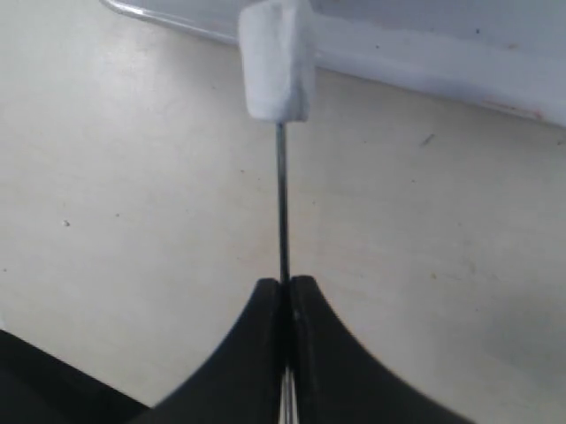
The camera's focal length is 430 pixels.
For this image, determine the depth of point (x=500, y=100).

Point (x=500, y=100) sits 5.6 in from the camera.

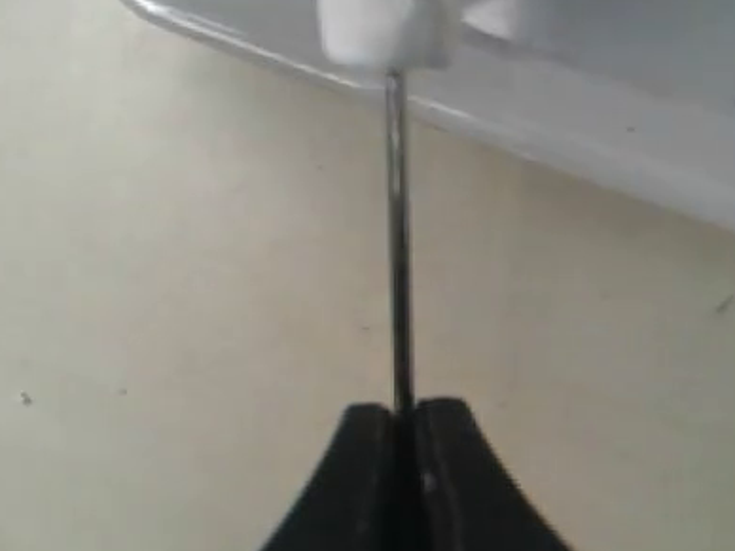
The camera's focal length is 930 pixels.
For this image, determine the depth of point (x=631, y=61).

Point (x=631, y=61) sits 6.8 in from the camera.

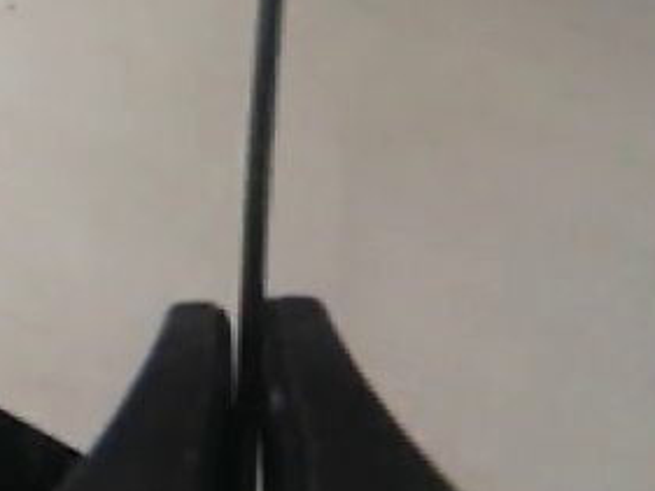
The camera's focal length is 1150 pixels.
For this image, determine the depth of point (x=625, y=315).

Point (x=625, y=315) sits 7.5 in from the camera.

